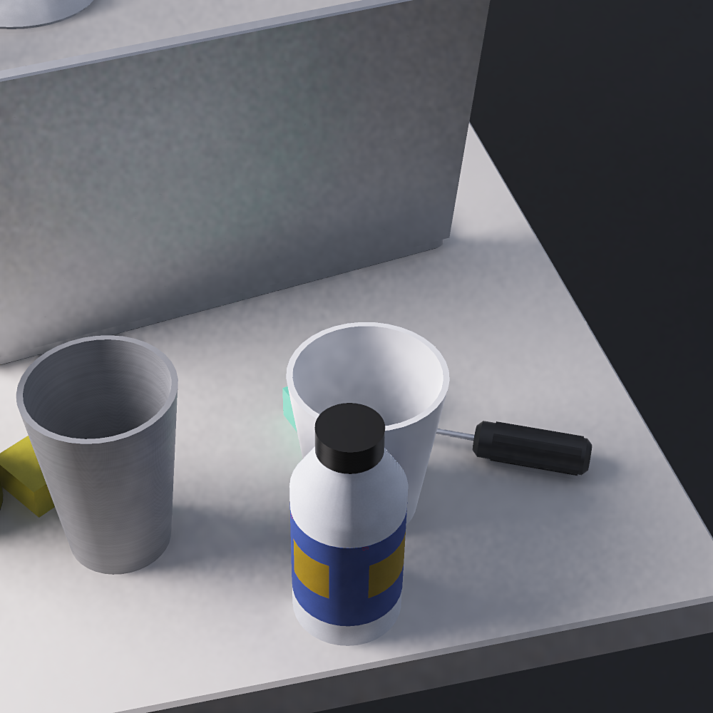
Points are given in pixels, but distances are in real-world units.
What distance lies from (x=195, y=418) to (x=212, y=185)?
129 millimetres

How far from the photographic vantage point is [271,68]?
68.3cm

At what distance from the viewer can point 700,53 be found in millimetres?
2806

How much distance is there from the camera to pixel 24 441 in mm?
686

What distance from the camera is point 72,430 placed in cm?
64.2

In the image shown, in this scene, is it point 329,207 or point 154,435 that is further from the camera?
point 329,207

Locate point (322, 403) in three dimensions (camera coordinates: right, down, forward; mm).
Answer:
(-17, 24, 667)

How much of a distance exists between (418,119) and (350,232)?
8.5cm

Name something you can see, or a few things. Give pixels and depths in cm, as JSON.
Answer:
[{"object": "bottle", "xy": [348, 529], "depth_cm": 56.1}, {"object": "laptop", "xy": [228, 164], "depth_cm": 71.9}]

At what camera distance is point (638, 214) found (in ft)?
7.71

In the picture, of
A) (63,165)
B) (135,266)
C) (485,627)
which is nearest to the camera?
(485,627)

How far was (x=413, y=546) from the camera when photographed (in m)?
0.66

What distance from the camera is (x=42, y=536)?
0.66 metres

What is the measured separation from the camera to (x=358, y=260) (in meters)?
0.82

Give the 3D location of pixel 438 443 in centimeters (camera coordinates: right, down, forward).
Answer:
(4.5, 4.7, 71.7)

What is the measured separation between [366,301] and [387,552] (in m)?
0.26

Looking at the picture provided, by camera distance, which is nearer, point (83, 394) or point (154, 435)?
point (154, 435)

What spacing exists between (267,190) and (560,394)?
0.20 m
